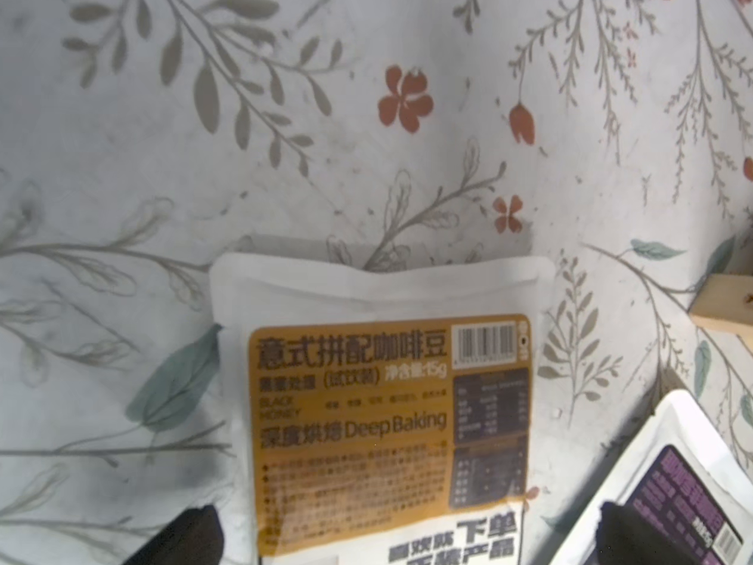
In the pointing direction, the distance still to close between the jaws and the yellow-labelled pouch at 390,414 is 2 cm.
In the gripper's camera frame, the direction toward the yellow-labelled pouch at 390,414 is up.
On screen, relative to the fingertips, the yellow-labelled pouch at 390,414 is higher.
